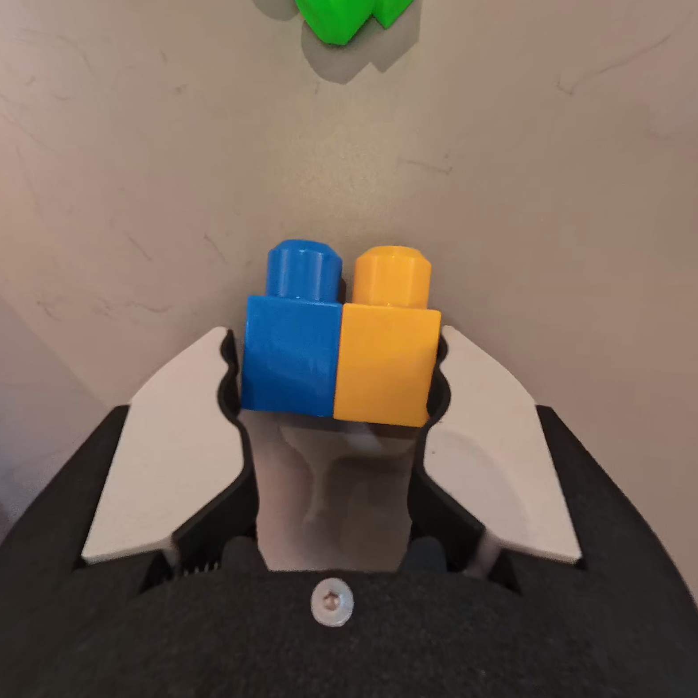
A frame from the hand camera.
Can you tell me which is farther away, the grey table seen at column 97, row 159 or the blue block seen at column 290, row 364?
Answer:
The grey table.
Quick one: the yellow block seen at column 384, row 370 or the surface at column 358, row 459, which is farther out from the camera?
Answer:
The surface at column 358, row 459.
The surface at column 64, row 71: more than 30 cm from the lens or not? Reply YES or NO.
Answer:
NO.
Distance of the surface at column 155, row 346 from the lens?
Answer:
Roughly 14.9 cm.
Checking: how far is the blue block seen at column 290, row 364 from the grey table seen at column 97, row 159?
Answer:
Roughly 12.1 cm.
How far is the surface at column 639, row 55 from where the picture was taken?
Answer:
Roughly 13.6 cm.
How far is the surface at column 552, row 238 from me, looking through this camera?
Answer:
Roughly 14.1 cm.
